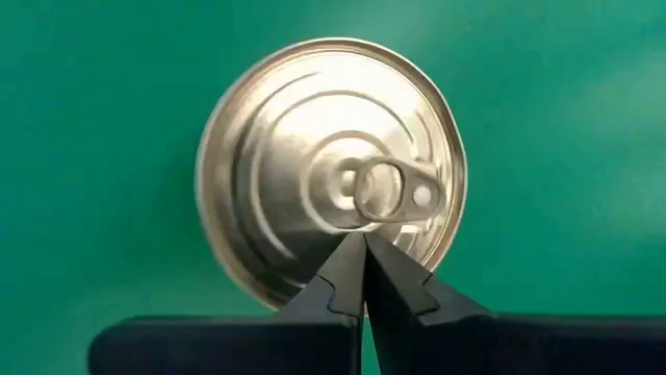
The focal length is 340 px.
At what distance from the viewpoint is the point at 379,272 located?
0.258ft

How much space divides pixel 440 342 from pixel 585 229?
0.171 meters

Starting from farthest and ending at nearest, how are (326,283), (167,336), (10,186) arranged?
(10,186) > (326,283) > (167,336)

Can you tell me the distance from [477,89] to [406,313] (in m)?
0.118

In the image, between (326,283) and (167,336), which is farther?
(326,283)

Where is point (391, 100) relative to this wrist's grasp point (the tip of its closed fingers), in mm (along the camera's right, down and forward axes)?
(9, -50, 5)

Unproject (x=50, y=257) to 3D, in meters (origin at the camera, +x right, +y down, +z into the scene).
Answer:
(-0.095, 0.022, 0.111)

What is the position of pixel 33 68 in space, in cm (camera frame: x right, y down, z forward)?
(-9.4, -3.8, 10.3)

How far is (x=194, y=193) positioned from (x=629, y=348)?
0.392ft

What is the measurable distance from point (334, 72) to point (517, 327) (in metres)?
0.095

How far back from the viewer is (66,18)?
10.4 centimetres

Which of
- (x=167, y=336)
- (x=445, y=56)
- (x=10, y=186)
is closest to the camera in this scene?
(x=167, y=336)

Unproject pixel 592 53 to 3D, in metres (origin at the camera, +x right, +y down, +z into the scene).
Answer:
(0.124, -0.066, 0.161)

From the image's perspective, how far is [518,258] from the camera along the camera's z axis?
0.538 feet

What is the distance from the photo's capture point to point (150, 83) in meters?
0.113

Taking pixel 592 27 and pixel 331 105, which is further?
pixel 592 27

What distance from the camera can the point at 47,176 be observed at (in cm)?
10.8

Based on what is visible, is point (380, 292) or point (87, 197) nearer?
point (380, 292)

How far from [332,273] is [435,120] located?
0.234 feet

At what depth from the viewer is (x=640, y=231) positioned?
0.185 meters

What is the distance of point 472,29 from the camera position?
0.466ft

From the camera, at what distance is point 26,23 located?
0.102 meters

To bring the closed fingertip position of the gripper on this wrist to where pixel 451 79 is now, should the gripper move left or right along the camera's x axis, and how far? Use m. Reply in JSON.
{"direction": "right", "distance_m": 0.039}

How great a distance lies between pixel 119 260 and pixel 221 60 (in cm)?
7.8

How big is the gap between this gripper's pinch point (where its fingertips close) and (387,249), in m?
0.021

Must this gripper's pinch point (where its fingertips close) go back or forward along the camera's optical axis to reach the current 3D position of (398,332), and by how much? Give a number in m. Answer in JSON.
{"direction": "back", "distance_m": 0.042}

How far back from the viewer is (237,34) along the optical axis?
0.388 feet
